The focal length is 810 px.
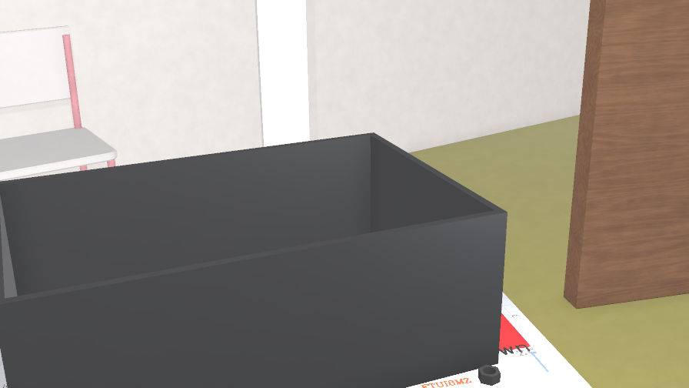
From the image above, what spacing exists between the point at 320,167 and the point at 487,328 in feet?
1.36

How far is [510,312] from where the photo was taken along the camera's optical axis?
122.2 centimetres

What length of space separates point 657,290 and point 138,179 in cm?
207.2

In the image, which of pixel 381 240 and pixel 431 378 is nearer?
pixel 381 240

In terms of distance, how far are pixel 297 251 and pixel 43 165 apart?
80.56 inches

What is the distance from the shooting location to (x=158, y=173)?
1.23m

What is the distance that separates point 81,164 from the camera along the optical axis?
2784 millimetres

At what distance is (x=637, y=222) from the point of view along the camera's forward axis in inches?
102.98

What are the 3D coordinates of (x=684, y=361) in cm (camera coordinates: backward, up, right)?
(-237.4, -49.1, 99.7)

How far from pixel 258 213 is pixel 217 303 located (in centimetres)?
42.6

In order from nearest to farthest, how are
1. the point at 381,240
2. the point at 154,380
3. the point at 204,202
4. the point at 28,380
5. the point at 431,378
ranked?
1. the point at 28,380
2. the point at 154,380
3. the point at 381,240
4. the point at 431,378
5. the point at 204,202

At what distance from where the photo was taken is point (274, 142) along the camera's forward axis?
8.951 feet

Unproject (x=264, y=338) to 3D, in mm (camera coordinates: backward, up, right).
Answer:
(-933, -167, -93)

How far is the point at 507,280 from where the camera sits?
288.2 centimetres

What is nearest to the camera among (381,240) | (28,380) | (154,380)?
(28,380)

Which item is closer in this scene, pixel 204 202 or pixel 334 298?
pixel 334 298

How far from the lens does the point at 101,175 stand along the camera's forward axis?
1.19 meters

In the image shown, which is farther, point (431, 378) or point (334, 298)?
point (431, 378)

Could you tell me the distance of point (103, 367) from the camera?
2.842ft

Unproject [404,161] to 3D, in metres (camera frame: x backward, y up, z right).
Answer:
(-1.242, 0.050, 0.092)

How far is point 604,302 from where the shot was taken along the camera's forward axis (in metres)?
2.69

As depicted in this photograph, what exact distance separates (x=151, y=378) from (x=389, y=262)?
0.30 m

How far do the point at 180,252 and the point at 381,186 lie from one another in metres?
0.34
